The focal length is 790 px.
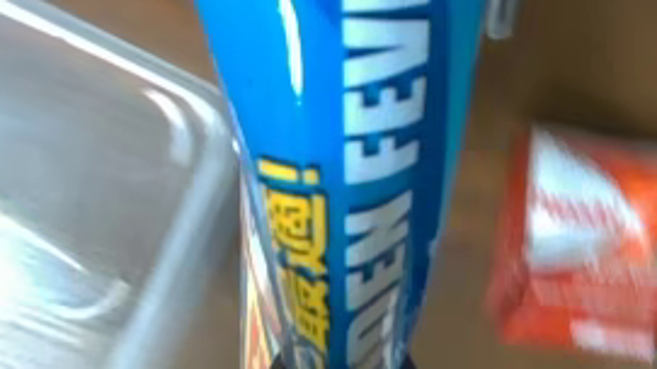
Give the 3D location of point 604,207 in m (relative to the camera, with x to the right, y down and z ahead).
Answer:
(0.111, 0.009, 0.315)

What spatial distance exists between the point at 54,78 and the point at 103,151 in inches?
1.38

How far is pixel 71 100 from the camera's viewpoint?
1.047 ft

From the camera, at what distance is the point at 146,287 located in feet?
1.099

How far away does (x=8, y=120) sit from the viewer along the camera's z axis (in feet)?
1.042

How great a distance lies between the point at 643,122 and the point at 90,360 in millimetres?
261

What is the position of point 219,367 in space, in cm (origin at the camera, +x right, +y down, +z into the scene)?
(-4.6, 7.7, 34.4)

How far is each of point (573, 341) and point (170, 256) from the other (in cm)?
16.9

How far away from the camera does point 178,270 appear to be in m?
0.335

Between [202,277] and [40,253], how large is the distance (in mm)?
67

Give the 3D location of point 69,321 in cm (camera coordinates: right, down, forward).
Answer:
(-10.7, 5.6, 33.4)

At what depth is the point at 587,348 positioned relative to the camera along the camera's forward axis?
1.187 feet

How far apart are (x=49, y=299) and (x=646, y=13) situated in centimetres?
28.4

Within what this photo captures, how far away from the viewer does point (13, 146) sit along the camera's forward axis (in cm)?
32.0

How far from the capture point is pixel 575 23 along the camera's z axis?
0.338 metres

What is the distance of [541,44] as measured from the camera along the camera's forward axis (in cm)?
33.8

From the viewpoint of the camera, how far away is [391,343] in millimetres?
70

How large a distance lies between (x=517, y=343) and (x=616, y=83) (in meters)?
0.124
